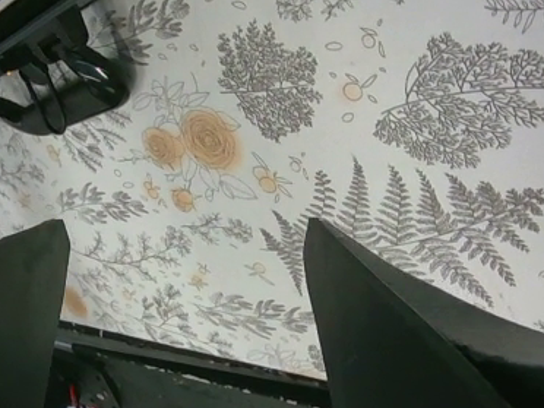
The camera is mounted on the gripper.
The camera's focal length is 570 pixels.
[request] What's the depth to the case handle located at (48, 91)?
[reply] Approximately 35.3 cm.
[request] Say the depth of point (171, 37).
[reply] Approximately 30.3 cm.
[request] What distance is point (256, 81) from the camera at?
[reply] Approximately 29.1 cm.
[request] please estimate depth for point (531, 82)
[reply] Approximately 22.9 cm.
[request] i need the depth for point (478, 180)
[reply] Approximately 26.1 cm.
